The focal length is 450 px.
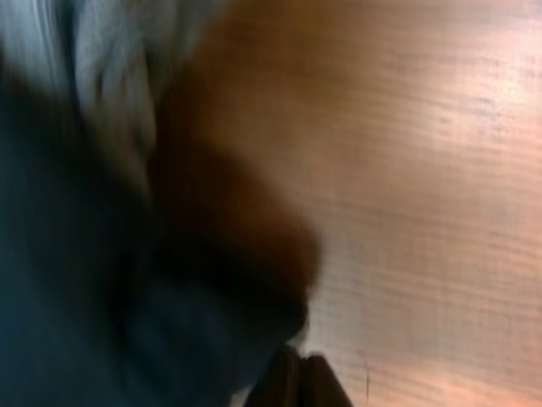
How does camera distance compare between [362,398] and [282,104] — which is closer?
[282,104]

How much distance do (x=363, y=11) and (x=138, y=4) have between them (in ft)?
0.21

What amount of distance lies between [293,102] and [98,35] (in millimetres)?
59

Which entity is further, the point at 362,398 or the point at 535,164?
the point at 362,398

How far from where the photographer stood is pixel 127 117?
0.455ft

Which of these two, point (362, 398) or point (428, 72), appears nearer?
point (428, 72)

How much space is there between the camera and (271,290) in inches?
5.96

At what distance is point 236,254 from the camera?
0.15 meters

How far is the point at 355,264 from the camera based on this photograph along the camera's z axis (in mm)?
142

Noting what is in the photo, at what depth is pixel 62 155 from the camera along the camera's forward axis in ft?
0.45

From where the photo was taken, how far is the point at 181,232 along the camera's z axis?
0.15 meters

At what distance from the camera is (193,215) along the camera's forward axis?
0.15 metres

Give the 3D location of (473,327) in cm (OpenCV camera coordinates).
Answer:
(6.5, 4.0, 13.9)

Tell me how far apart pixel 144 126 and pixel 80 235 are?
0.124ft

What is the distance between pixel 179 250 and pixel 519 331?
11.4cm

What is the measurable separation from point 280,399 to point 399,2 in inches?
3.99

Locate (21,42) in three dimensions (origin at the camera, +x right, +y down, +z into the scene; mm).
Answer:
(-72, -47, 136)

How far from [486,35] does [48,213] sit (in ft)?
0.43

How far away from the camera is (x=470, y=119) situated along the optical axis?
0.12 metres

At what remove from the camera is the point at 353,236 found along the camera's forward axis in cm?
13.9

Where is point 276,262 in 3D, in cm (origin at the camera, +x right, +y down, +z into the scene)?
(0.2, 2.0, 14.8)
